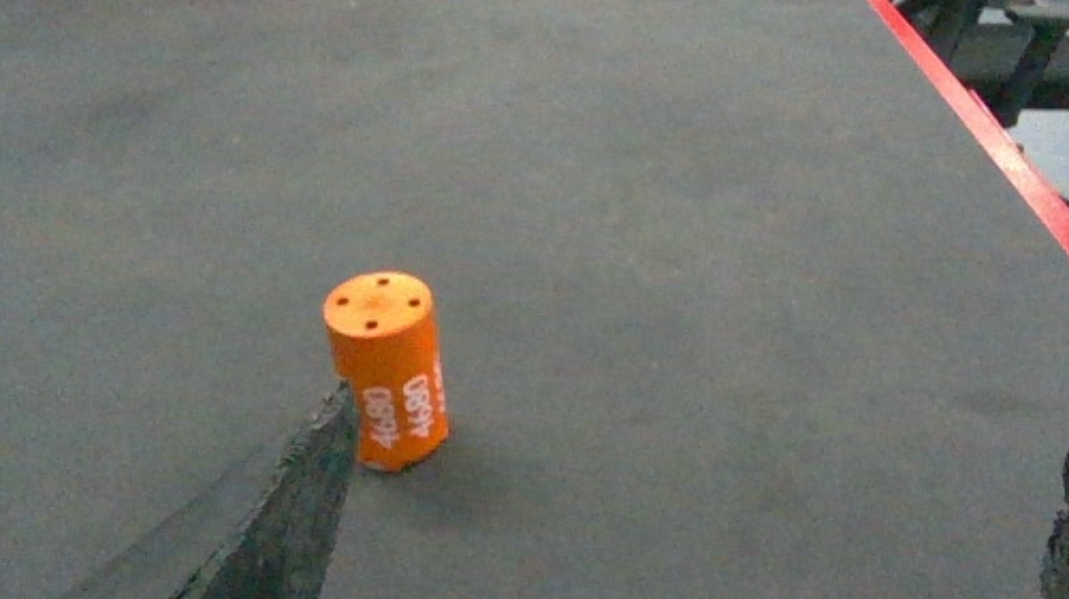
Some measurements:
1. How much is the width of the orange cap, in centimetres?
4.0 cm
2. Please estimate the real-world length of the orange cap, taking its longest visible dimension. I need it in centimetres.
8.7 cm
